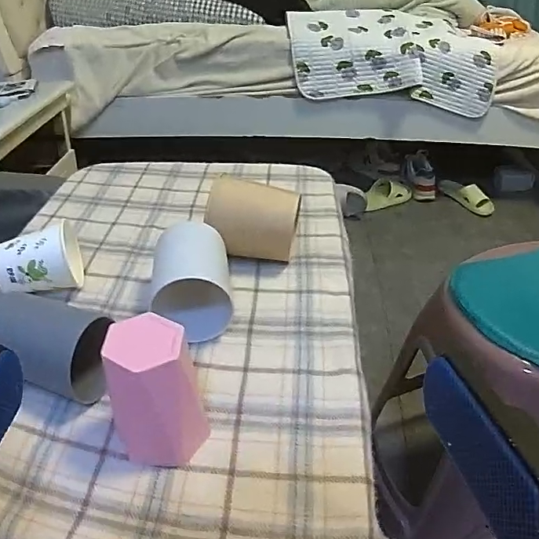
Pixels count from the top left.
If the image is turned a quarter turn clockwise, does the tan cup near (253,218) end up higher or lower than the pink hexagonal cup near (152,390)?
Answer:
Lower.
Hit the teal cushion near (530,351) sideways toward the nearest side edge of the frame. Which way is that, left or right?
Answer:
Right.
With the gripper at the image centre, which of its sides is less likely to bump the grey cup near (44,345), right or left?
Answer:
Right.
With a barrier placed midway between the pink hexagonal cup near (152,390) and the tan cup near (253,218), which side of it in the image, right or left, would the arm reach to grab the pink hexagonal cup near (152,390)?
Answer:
Left.
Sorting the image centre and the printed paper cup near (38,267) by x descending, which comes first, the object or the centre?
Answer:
The centre.
